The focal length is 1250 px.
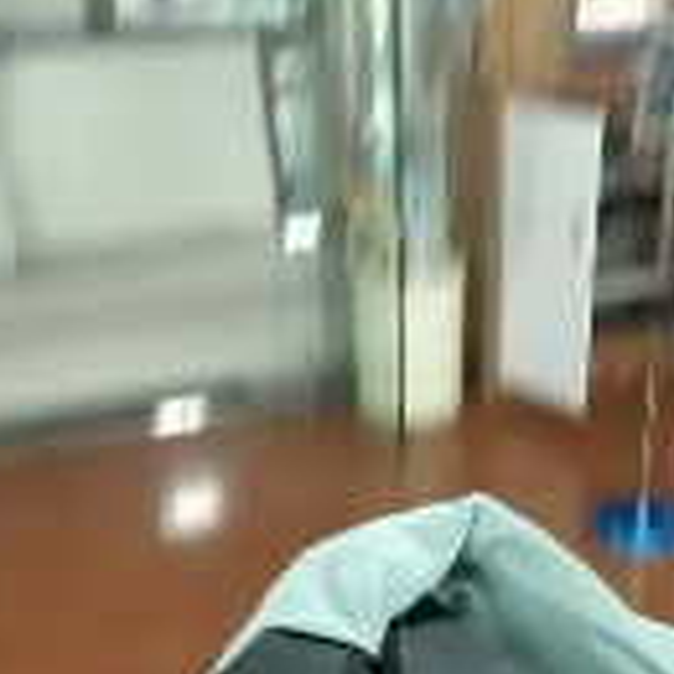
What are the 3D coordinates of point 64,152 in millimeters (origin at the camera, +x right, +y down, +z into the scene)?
(-817, -552, 3833)

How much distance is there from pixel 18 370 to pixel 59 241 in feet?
1.444

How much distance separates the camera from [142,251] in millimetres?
4035

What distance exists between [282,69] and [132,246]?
2.388 feet

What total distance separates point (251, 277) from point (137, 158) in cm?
56.1

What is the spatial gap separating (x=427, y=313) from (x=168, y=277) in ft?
2.811

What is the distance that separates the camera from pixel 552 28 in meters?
3.839

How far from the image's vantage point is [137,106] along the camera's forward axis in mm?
3867

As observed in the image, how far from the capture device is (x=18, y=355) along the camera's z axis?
13.086 ft

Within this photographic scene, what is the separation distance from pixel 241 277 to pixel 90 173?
2.007ft

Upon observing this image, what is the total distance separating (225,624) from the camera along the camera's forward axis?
313.3 cm

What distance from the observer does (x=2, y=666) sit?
299.8 cm

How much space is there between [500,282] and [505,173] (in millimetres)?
379

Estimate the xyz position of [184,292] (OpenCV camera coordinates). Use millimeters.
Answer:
(-501, -143, 4141)

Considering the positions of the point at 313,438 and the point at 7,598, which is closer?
the point at 7,598

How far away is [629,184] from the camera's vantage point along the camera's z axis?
13.658 ft

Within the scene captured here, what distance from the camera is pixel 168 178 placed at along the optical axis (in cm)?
398.3

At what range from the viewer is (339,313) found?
4338mm

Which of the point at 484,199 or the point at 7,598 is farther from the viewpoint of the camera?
the point at 484,199

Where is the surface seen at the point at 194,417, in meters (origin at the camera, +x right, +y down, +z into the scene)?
(-0.487, 0.276, 4.279)

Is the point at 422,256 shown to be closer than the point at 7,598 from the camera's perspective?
No
